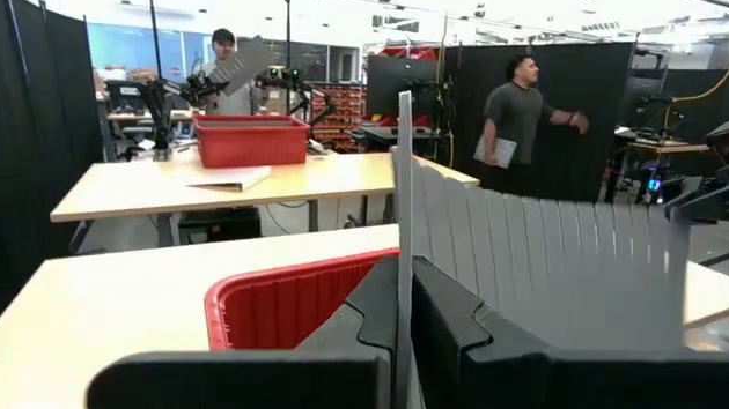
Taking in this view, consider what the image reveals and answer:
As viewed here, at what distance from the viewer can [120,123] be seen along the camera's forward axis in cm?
423.5

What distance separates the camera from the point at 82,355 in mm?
637

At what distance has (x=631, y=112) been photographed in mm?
3673

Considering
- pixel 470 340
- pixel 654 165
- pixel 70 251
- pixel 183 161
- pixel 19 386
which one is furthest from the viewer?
pixel 654 165

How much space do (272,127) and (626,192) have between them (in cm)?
411.9

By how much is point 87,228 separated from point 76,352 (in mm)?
3202

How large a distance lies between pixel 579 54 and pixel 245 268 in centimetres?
312.8

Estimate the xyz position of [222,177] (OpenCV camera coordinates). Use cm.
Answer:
(-62.2, -11.9, 164.5)

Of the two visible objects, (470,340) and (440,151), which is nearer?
(470,340)

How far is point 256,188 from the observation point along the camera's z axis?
1603 mm

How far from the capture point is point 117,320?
2.385ft

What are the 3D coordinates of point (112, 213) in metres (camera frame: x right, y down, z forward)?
(-0.850, 0.029, 1.261)

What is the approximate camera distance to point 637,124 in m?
3.69

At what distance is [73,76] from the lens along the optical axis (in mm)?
3032

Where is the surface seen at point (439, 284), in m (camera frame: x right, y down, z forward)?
(0.017, 0.018, 0.084)

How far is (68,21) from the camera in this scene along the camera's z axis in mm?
3019

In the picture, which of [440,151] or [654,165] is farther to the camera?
[654,165]

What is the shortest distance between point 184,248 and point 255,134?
39.73 inches

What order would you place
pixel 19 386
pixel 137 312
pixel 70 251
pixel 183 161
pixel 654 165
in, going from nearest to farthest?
pixel 19 386, pixel 137 312, pixel 183 161, pixel 70 251, pixel 654 165

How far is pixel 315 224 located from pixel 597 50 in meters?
2.55

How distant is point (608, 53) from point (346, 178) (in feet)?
7.80

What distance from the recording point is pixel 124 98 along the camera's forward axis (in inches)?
172.76
